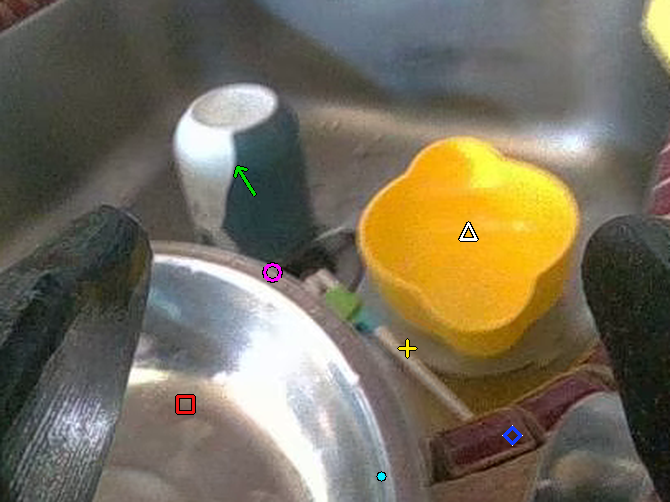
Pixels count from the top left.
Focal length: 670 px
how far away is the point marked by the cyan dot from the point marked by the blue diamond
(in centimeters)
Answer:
4.4 cm
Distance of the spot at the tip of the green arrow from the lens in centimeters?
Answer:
38.1 cm
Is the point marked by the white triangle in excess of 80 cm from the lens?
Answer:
no
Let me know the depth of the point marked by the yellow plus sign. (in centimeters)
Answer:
33.3 cm
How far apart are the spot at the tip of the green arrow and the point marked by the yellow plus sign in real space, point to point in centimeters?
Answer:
14.1 cm
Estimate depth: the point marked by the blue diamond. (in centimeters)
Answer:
14.7 cm
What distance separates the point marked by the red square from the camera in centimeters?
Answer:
16.1 cm
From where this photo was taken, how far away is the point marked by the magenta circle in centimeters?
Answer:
15.7 cm
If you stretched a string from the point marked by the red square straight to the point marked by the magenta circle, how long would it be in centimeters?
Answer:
3.8 cm
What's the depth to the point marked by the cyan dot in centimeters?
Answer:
11.5 cm
